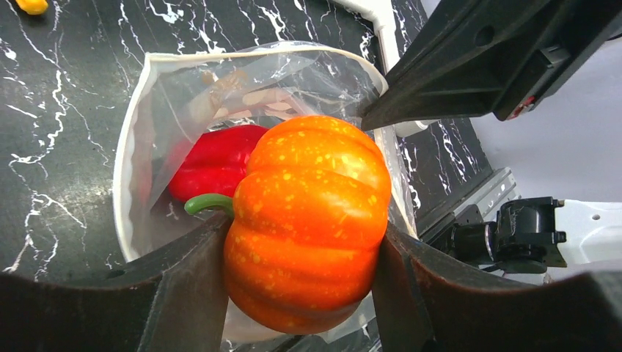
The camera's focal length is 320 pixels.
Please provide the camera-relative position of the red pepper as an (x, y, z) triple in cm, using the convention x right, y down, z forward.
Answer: (-6.9, -0.5, 23.2)
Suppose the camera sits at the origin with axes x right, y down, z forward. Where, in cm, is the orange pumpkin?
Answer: (0.2, 0.6, 9.3)
